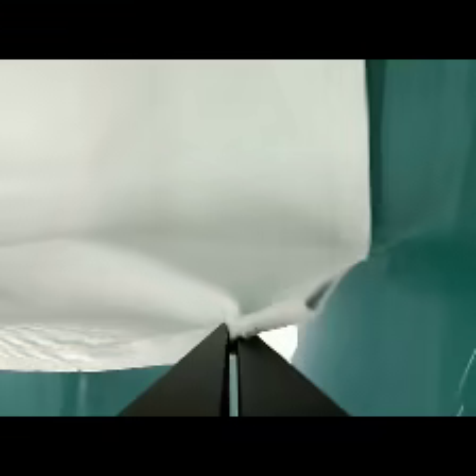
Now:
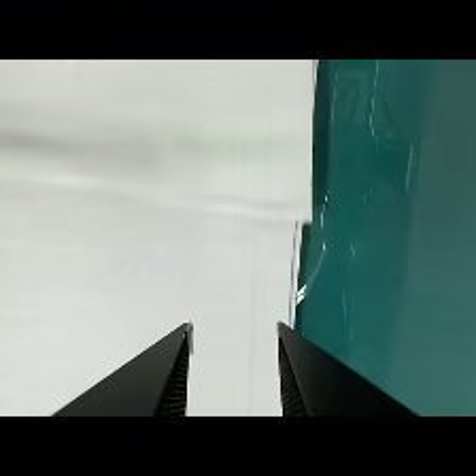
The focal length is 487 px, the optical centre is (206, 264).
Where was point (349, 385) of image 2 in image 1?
on the gripper
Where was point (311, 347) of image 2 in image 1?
on the gripper
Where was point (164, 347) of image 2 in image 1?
on the gripper
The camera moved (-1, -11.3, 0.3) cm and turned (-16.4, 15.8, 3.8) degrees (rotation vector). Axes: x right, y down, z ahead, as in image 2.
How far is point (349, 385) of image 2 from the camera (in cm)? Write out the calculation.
Same point in image 1: it moves with the camera, so can't triangulate
Depth by eye ≈ 12.2 cm
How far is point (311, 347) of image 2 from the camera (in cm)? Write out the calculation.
Same point in image 1: it moves with the camera, so can't triangulate
Depth by eye ≈ 14.8 cm
